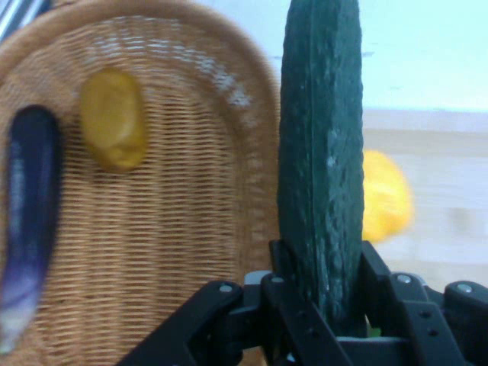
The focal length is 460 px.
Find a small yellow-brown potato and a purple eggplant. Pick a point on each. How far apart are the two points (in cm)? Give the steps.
Small yellow-brown potato: pixel (115, 118), depth ≈ 36.4 cm
Purple eggplant: pixel (30, 222), depth ≈ 36.1 cm
Difference in the image plane ≈ 10.4 cm
Depth difference = 36.4 - 36.1 = 0.3 cm
Distance = √(difference in the image plane² + depth difference²) = √(10.4² + 0.3²) = 10.4 cm
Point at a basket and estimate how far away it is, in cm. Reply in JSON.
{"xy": [191, 228], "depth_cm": 39.1}
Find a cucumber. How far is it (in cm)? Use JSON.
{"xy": [320, 153], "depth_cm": 15.3}
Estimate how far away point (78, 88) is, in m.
0.424
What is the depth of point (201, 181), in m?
0.403
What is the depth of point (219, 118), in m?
0.418
